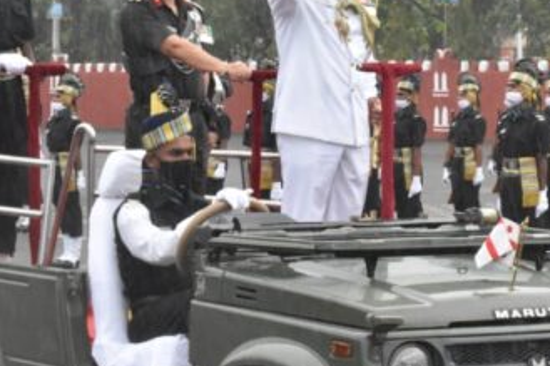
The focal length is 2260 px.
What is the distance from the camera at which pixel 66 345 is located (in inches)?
353

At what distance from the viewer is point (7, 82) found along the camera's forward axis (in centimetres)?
1048

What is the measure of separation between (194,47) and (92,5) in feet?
213

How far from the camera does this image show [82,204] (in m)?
9.39

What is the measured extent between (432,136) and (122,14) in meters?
46.2

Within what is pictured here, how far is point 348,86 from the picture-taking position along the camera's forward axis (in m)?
9.89

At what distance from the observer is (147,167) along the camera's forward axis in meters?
8.98

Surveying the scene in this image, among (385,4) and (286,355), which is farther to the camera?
(385,4)

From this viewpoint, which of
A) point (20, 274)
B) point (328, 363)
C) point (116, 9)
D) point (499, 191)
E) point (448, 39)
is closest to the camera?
point (328, 363)

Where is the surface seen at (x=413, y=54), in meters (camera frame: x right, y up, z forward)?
(4.09, 3.80, 66.51)

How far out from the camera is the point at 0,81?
10.5 m

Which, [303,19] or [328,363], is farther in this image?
[303,19]

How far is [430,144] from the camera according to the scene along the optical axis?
5466 centimetres

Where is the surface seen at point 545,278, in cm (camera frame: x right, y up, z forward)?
(98, -35, 818)

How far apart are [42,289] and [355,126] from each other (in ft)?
5.38

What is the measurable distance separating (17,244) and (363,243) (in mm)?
2309

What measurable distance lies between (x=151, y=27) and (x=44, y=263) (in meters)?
1.11

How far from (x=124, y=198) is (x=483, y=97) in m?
44.4

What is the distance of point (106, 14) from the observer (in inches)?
2944

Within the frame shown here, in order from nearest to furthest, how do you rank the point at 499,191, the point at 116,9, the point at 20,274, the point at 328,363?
the point at 328,363 → the point at 20,274 → the point at 499,191 → the point at 116,9

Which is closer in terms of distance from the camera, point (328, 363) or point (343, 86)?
point (328, 363)

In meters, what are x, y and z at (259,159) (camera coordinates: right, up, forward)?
(-0.07, 0.11, 10.22)

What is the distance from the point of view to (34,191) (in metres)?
9.61
